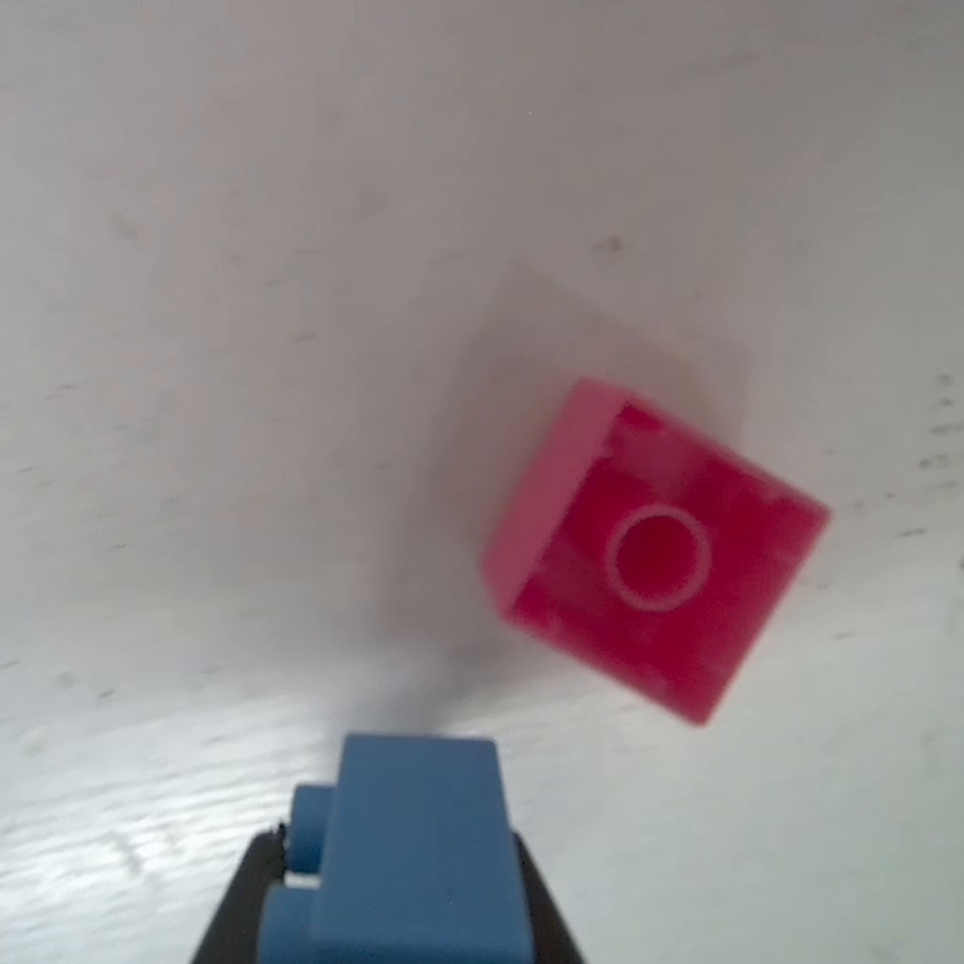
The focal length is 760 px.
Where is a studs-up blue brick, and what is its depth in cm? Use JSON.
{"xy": [401, 945], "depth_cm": 6.6}
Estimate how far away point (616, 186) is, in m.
0.112
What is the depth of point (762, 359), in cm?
11.7
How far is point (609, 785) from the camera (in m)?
0.127
